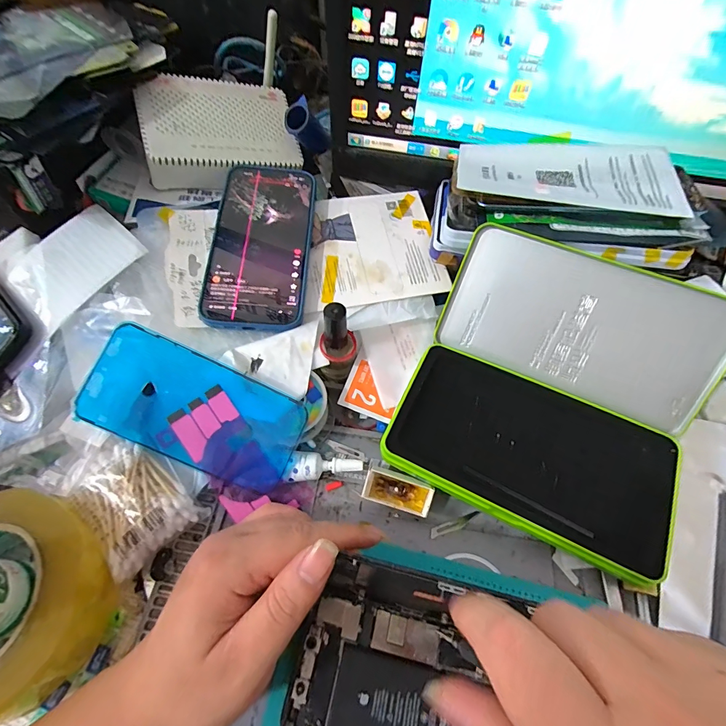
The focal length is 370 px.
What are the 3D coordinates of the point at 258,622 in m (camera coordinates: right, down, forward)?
(-0.048, 0.118, 0.170)

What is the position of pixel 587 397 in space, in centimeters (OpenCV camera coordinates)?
(17.4, 2.7, 29.1)

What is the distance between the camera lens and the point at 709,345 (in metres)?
0.260

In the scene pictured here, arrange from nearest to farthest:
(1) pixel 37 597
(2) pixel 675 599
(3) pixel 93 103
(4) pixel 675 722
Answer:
(4) pixel 675 722 < (1) pixel 37 597 < (2) pixel 675 599 < (3) pixel 93 103

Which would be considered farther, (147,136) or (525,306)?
(147,136)

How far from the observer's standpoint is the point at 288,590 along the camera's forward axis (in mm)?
174

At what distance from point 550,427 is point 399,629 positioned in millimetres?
172

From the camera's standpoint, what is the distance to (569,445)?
27.1 cm

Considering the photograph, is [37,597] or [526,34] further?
[526,34]

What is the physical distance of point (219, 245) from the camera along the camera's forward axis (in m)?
0.311

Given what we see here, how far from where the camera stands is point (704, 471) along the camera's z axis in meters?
0.265

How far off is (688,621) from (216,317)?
14.97 inches

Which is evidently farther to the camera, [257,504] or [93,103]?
[93,103]

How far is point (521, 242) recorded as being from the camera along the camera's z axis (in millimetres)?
280

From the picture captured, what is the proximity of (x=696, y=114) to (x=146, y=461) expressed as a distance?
0.482m

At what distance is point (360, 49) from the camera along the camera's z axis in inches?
11.53

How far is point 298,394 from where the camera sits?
0.898ft

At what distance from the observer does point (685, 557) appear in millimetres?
252

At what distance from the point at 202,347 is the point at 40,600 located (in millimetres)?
175

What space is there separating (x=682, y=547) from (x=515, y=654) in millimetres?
221

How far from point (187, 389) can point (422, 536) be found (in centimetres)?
19.6

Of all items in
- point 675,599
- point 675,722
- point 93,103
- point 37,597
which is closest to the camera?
point 675,722

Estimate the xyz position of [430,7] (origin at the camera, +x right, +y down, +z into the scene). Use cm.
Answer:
(4.8, -24.9, 26.2)
